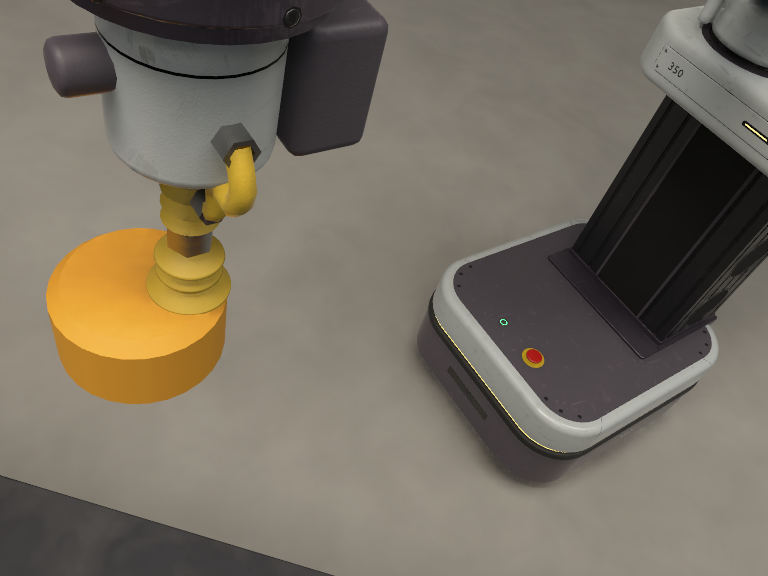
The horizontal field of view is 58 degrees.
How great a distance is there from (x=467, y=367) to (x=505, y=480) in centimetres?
26.4

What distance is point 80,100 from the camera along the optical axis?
1972 millimetres

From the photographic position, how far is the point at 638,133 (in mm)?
2541

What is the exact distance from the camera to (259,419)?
1.446 meters

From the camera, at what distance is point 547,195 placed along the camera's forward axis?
7.127ft

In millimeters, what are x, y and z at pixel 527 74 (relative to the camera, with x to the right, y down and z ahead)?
(552, -822, 2641)

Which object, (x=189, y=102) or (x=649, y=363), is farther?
(x=649, y=363)

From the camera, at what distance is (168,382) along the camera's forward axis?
0.677 ft

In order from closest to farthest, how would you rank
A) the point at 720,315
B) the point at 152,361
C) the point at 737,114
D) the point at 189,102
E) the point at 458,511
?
the point at 189,102 < the point at 152,361 < the point at 737,114 < the point at 458,511 < the point at 720,315

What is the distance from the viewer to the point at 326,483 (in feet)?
4.553

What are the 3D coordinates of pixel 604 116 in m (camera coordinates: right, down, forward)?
(0.825, -0.641, 2.565)

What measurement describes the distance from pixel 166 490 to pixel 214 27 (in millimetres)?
1325

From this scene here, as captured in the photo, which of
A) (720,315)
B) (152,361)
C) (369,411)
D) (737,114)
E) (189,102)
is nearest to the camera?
(189,102)

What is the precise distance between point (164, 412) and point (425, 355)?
0.583m

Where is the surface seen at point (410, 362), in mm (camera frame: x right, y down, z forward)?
(63, 177, 1630)

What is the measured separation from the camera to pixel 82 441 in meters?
1.332

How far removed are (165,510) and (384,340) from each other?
625 millimetres

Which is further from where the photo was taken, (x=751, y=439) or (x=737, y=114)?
(x=751, y=439)

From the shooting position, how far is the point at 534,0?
3086mm

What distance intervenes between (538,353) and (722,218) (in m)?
0.427

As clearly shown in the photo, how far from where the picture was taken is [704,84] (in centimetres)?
98.4

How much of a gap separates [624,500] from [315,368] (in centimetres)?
74.6

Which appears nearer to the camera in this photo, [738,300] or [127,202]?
[127,202]
